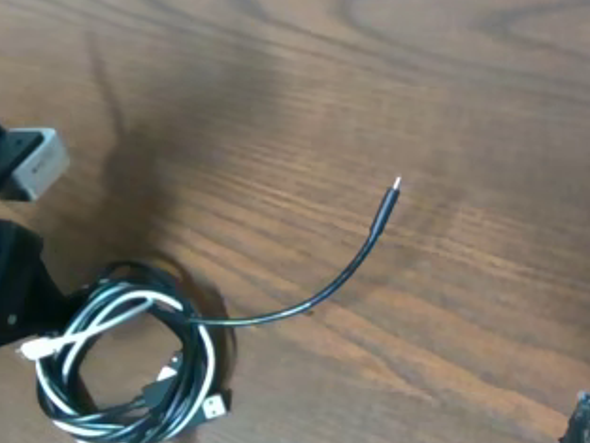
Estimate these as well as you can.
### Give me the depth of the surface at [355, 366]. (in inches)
13.4 inches

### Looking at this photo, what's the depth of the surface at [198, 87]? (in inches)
18.0 inches

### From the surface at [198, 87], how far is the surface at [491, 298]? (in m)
0.257 meters

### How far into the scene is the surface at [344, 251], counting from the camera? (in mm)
372 millimeters

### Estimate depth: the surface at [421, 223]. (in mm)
368 millimeters

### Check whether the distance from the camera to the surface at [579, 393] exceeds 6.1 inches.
Yes

